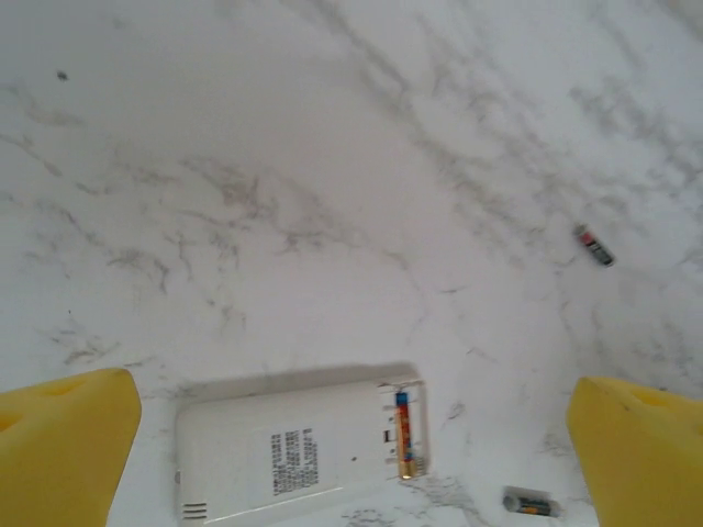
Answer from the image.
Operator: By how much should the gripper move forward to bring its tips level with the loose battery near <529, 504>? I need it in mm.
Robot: Roughly 89 millimeters.
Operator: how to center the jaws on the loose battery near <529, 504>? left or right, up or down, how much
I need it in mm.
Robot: 109 millimeters to the right / 187 millimeters down.
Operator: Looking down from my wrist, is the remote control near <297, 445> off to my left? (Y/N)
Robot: Y.
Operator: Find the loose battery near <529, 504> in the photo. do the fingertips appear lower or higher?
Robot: Higher.
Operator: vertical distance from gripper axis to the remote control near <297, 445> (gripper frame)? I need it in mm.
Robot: 92 millimeters down.
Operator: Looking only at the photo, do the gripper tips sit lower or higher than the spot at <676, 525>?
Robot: Higher.
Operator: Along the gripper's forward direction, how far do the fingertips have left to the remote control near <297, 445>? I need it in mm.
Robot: Roughly 56 millimeters.
